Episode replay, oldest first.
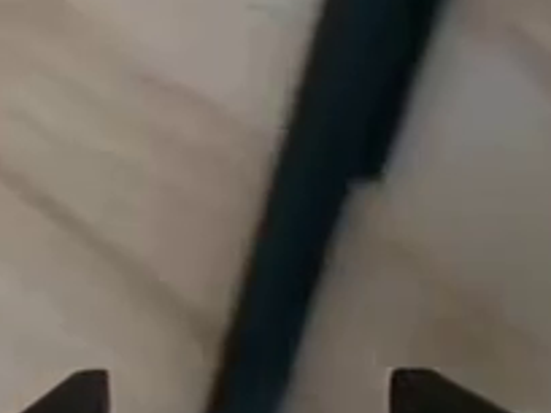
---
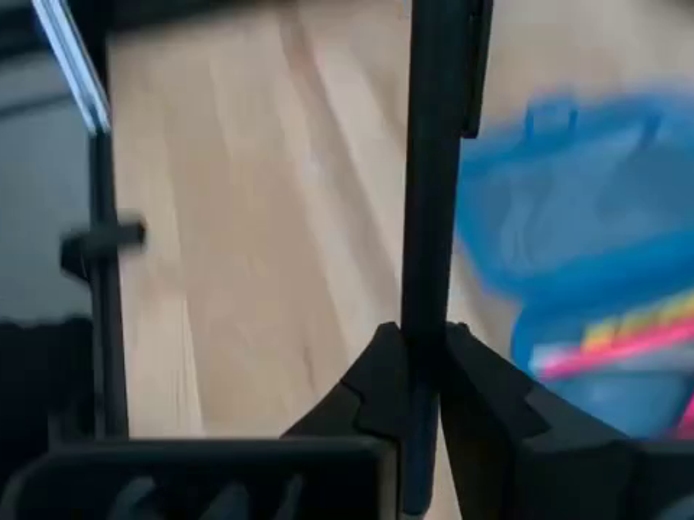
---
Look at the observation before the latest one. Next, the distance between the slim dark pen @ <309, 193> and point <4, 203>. Approximately 0.045 m.
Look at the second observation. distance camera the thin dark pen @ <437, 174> That's 0.085 m.
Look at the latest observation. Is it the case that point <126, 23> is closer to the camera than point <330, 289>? No
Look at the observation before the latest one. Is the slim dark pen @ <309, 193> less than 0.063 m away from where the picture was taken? No
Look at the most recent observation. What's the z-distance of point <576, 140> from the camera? 0.346 m from the camera.
